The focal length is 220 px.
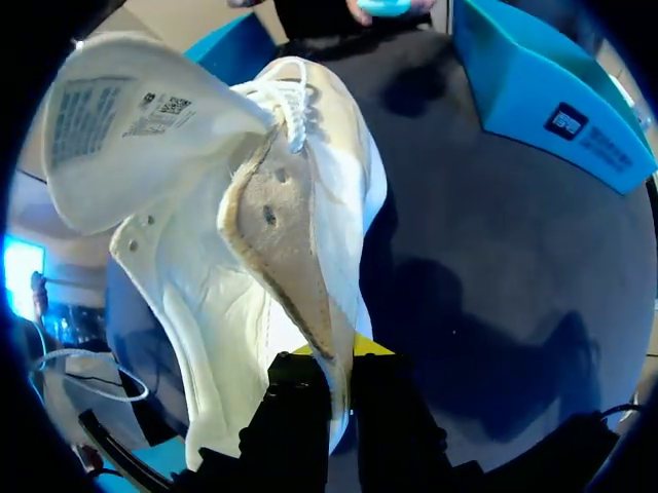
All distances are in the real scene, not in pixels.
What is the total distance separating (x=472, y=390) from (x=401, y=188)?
0.235m

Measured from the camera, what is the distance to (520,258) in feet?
0.574

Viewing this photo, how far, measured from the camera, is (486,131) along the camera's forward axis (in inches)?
7.91

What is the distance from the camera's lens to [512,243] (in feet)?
0.589

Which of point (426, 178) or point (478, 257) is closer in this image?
point (478, 257)

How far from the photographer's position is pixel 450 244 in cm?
19.7

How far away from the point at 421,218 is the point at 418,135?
108mm

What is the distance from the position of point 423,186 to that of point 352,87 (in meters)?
0.195

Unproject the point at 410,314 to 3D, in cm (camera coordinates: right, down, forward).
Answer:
(6.5, 6.0, 19.6)

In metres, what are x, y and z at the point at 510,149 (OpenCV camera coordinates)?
(0.213, -0.132, 0.191)

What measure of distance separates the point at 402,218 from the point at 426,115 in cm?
14.9

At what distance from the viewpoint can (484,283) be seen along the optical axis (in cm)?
18.2

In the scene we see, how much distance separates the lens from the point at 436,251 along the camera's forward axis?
19.9 cm

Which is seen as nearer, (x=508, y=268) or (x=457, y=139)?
(x=508, y=268)

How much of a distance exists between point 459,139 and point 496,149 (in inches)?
2.02

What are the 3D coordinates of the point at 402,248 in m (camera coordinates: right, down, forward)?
(0.058, -0.004, 0.208)

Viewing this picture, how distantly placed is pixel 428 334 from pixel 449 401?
8.7cm

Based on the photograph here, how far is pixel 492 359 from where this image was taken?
16.6 centimetres

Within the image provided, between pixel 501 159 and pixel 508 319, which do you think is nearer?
pixel 508 319

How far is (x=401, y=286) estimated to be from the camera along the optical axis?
0.203 metres

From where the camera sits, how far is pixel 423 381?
7.14 inches
